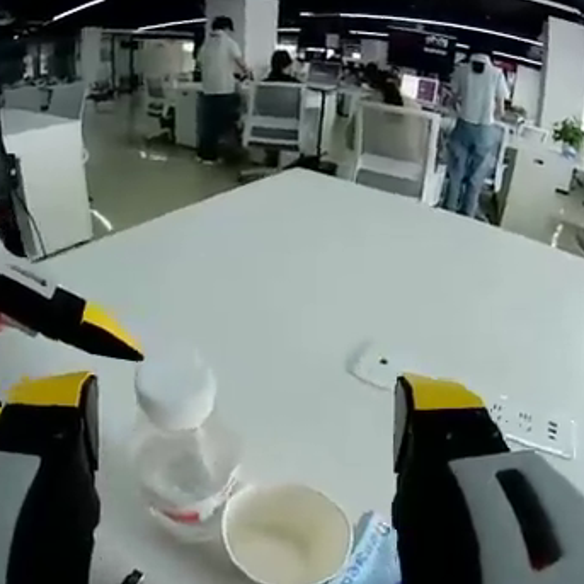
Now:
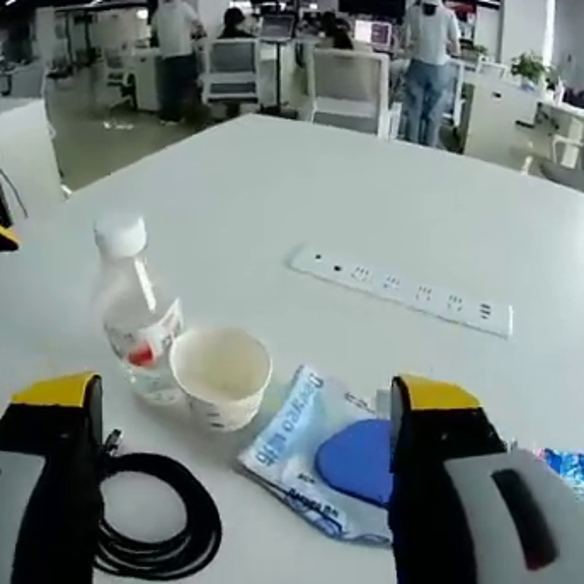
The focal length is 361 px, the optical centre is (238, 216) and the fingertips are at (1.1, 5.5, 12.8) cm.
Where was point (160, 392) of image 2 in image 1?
[197, 536]
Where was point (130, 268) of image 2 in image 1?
[189, 435]
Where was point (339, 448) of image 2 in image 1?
out of view
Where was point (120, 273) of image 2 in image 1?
[174, 439]
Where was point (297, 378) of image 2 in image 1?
[363, 529]
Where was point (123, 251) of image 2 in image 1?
[187, 421]
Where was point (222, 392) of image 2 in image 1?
[281, 570]
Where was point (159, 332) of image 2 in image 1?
[213, 501]
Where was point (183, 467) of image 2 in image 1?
out of view
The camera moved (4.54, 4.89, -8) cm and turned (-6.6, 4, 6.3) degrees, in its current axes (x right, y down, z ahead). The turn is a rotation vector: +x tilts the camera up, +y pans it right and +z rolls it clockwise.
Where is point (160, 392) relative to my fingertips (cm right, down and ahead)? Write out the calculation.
In image 1: (197, 536)
Lens distortion: too large to triangulate
Depth by eye ≈ 26.7 cm
Right of the camera ≈ -6.4 cm
Down from the camera ≈ 14.6 cm
From the fingertips = (right, down, depth) − fingertips = (-6.4, 14.6, 26.7) − (1.1, 5.5, 12.8) = (-7.5, 9.1, 13.9) cm
Would the fingertips close on that exact spot? no
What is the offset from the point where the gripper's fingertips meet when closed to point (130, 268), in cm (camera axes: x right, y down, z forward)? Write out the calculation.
In image 1: (189, 435)
Lens distortion: too large to triangulate
Depth by eye ≈ 21.7 cm
Right of the camera ≈ -6.8 cm
Down from the camera ≈ 3.2 cm
From the fingertips = (right, down, depth) − fingertips = (-6.8, 3.2, 21.7) − (1.1, 5.5, 12.8) = (-7.9, -2.3, 8.9) cm
Would the fingertips close on that exact spot? no
